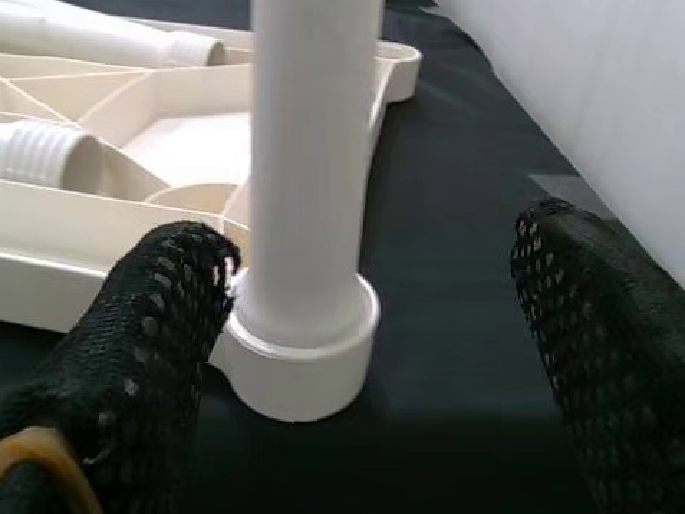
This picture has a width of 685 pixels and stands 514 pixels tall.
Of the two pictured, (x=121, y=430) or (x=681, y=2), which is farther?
(x=681, y=2)

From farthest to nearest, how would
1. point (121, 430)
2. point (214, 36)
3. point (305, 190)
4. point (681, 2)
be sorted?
1. point (214, 36)
2. point (681, 2)
3. point (305, 190)
4. point (121, 430)

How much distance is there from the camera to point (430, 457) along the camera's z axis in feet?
0.648

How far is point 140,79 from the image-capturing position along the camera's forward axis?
36.6cm

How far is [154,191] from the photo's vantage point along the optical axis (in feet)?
0.876

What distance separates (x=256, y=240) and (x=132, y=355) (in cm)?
11.2

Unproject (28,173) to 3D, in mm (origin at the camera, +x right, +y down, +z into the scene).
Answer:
(-139, -37, 245)

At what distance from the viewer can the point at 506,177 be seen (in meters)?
0.368

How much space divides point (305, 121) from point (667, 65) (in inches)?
9.40

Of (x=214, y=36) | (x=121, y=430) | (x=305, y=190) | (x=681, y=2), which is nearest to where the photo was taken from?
(x=121, y=430)

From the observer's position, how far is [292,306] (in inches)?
7.10

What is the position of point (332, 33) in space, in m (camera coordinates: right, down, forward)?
(-0.003, -0.055, 0.139)

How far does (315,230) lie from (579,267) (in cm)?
9.8

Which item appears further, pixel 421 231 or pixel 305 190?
pixel 421 231

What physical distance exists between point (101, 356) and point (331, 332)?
0.418 ft

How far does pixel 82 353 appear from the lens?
0.062 metres

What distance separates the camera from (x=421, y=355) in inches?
8.87

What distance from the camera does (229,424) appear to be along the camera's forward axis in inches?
7.56

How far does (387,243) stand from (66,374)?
235mm

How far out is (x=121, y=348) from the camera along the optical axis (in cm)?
6.4

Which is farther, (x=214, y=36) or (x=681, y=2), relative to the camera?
(x=214, y=36)

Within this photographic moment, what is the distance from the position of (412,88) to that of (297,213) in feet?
1.091

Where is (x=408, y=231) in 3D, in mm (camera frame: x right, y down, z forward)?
(34, -13, 301)
